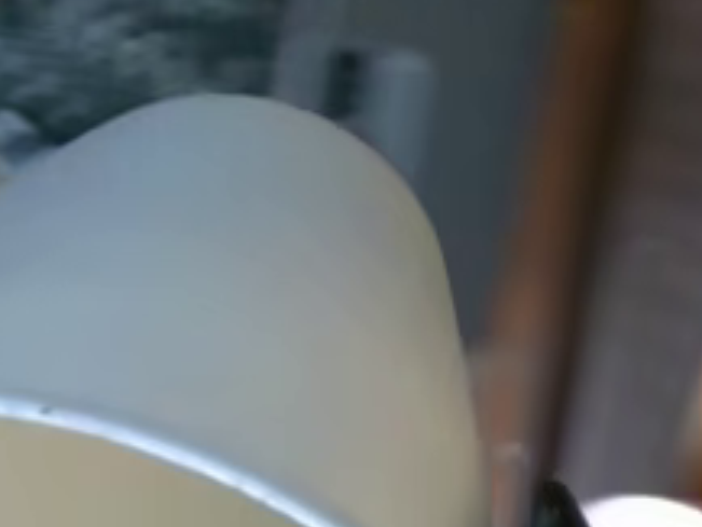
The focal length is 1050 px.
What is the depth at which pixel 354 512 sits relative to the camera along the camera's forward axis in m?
0.07

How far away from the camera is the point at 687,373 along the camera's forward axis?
338 mm

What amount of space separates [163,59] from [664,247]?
36.4 centimetres

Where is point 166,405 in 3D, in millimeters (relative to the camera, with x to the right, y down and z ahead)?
(-12, 9, 71)

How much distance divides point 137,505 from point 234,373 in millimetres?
65

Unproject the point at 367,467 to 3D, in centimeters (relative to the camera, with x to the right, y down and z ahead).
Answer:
(0.1, 1.5, 7.7)

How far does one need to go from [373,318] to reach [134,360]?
0.03 metres

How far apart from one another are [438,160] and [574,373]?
0.302ft

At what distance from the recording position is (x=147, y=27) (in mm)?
635

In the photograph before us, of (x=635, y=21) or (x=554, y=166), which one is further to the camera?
(x=554, y=166)

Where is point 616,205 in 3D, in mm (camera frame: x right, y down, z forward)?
(94, -20, 361)

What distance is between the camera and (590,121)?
14.57 inches

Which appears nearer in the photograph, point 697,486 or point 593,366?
point 697,486

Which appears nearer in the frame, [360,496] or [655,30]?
[360,496]

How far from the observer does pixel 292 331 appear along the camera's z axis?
8.6 cm

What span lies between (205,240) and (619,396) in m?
0.29

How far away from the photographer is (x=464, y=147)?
0.38 meters

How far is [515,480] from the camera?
0.40 metres

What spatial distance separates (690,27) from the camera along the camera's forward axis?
1.088 ft

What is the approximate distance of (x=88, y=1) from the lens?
697 mm

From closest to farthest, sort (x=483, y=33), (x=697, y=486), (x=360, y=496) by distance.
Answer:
(x=360, y=496)
(x=697, y=486)
(x=483, y=33)

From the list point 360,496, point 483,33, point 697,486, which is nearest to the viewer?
point 360,496
